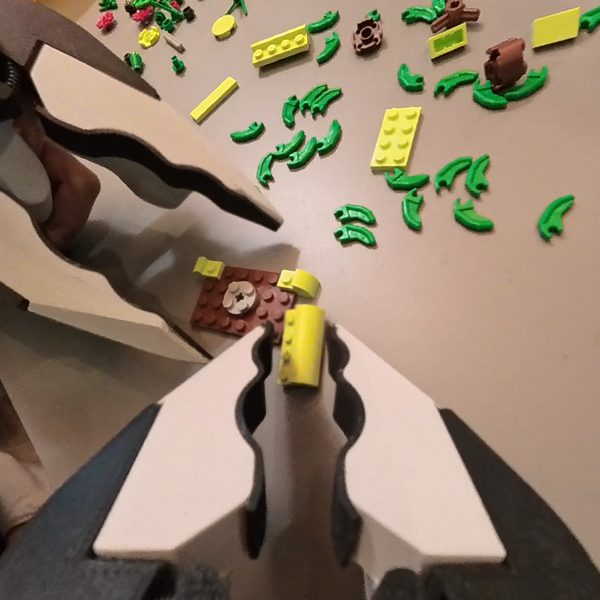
<question>Order the lime curved brick near [301, 346] and the spot at [307, 55] by distance to the camera: which is closest?</question>
<answer>The lime curved brick near [301, 346].</answer>
<question>The spot at [299, 159] — depth? (in inches)</question>
<answer>8.2 in.</answer>
<question>What is the Euclidean distance between the spot at [333, 361] and the spot at [501, 437]? (in inches)</question>
<answer>2.4 in.</answer>
<question>Which is farther from the spot the photo was taken from, the spot at [138, 523] or the spot at [501, 437]?</question>
<answer>The spot at [501, 437].</answer>
